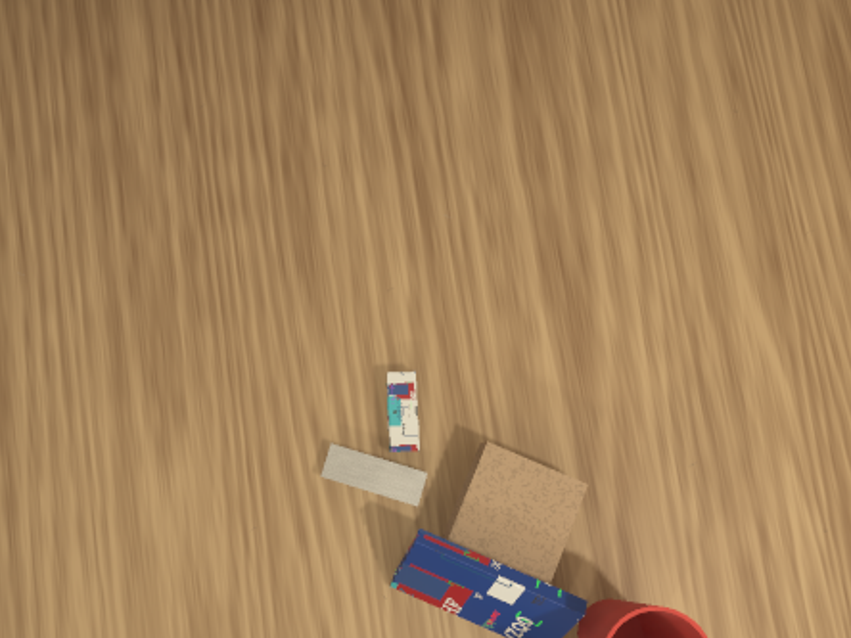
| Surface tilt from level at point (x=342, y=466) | 0° |
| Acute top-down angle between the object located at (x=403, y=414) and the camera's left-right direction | 87° |
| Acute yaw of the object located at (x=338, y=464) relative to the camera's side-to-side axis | 16° |
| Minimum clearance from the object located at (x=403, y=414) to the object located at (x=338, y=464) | 0.7 cm |
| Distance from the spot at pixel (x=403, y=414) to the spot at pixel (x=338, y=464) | 6.7 cm |
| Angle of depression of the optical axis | 80° |
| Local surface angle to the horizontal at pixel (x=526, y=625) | 54° |
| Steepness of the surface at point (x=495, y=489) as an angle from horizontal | 0° |
